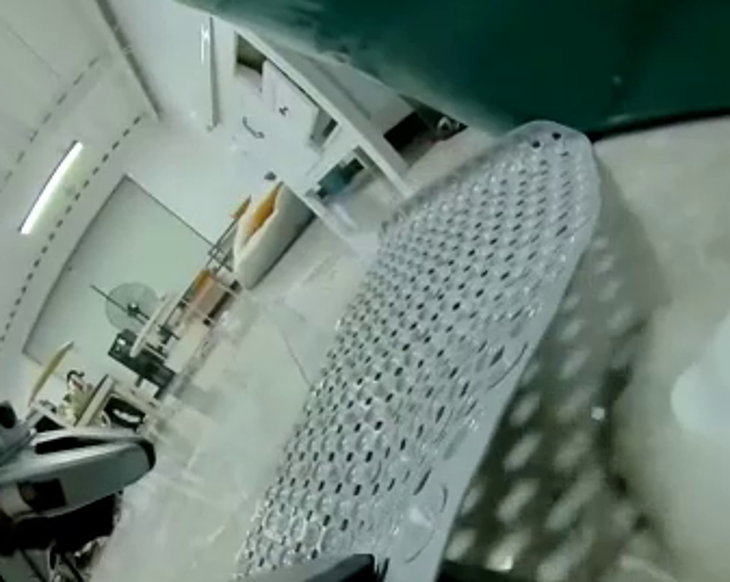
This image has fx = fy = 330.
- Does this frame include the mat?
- Yes
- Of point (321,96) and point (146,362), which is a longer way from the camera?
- Point (146,362)
